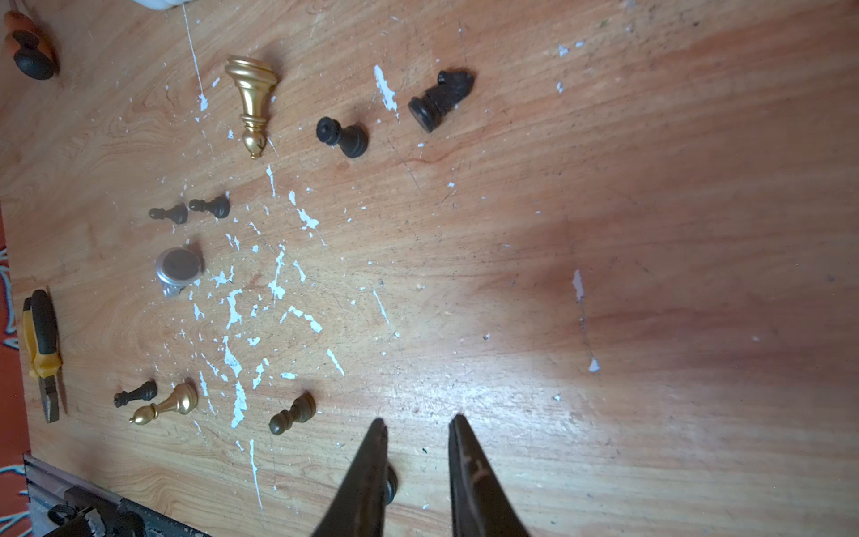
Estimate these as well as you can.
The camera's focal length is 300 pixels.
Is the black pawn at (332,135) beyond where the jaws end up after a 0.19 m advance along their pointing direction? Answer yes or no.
No.
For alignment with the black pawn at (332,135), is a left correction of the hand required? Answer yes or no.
Yes.
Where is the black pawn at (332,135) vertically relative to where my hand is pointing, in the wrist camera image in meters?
Up: 0.073 m.
